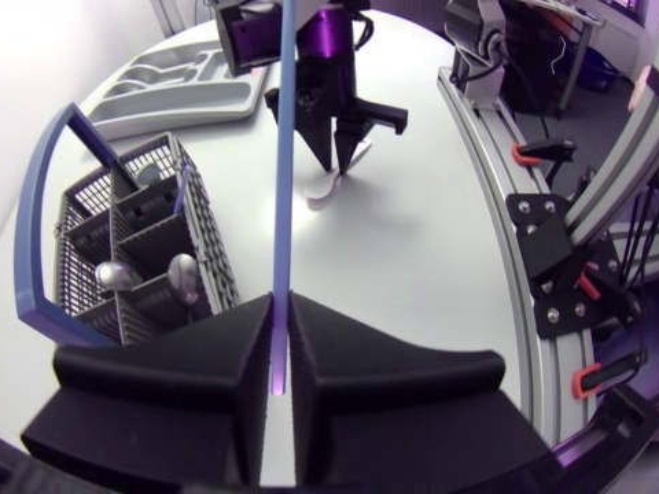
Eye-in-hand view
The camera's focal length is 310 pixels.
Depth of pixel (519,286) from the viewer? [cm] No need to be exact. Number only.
28
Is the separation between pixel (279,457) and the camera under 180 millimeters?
no
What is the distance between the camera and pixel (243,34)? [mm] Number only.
187
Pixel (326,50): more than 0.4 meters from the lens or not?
no
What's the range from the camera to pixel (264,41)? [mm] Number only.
199
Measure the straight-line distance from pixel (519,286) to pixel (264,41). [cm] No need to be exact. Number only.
33
